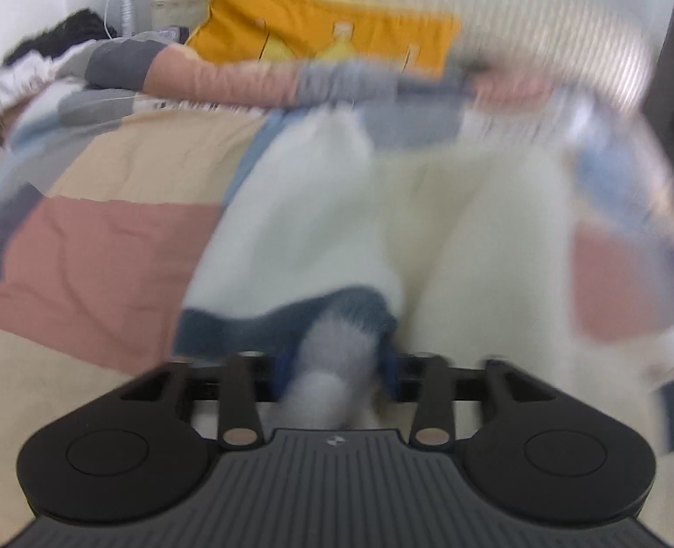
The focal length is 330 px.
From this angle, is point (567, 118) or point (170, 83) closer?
point (170, 83)

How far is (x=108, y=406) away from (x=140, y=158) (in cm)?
40.4

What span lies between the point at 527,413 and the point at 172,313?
257 millimetres

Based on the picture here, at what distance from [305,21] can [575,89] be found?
66.4cm

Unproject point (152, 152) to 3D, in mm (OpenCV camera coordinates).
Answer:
(-248, -161, 369)

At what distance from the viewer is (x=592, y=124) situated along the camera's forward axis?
526mm

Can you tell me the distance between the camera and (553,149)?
0.457 m

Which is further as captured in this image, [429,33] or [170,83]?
[429,33]

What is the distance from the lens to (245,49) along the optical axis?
572 mm

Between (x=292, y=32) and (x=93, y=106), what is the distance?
439 mm

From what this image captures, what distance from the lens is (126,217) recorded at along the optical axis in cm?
29.8

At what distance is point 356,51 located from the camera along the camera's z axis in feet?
1.933

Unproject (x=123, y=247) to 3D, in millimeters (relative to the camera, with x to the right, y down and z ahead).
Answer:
(-212, -25, 276)

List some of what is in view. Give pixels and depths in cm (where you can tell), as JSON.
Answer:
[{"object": "patchwork quilt", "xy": [103, 251], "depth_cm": 26.7}, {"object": "dark blue band", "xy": [260, 326]}, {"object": "yellow pillow", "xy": [330, 29], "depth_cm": 59.6}, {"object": "big fuzzy white sweater", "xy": [338, 217]}]

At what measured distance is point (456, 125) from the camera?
0.475 m

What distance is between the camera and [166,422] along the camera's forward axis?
2.43 inches

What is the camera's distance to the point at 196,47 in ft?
1.889

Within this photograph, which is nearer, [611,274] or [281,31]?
[611,274]
